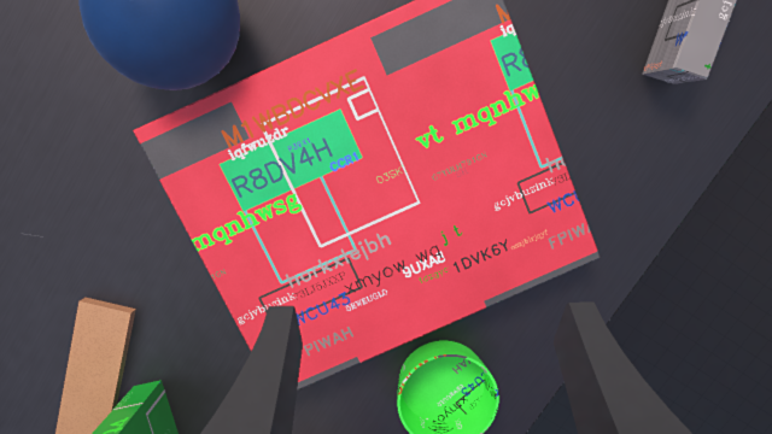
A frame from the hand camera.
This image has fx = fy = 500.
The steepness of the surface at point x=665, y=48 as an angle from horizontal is 90°.
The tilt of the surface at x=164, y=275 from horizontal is 0°.
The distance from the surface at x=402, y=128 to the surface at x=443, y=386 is 156 mm.
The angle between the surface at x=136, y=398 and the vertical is 0°.
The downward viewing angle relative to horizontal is 80°.
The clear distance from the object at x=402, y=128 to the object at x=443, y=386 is 13 mm.
